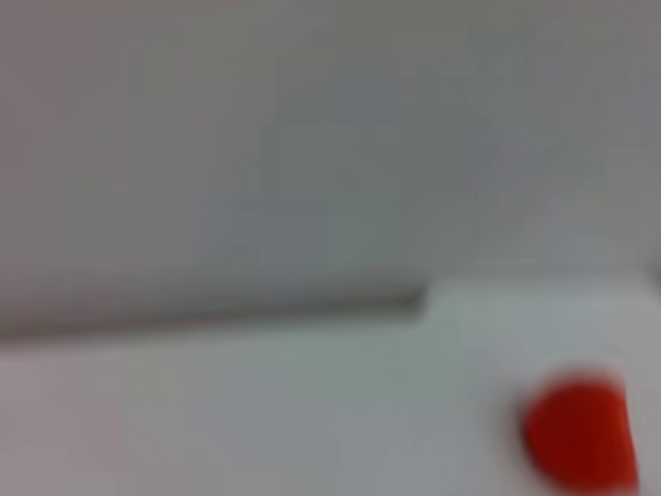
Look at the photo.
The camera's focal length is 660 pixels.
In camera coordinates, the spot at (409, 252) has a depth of 510 mm.
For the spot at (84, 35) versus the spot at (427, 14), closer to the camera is the spot at (84, 35).
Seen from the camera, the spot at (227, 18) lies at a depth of 327 mm.
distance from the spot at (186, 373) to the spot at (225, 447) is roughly 49 mm
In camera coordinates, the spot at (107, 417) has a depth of 333 mm.
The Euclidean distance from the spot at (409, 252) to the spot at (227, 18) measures 245 mm.
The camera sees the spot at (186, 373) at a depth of 371 mm.
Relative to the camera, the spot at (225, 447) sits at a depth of 348 mm.
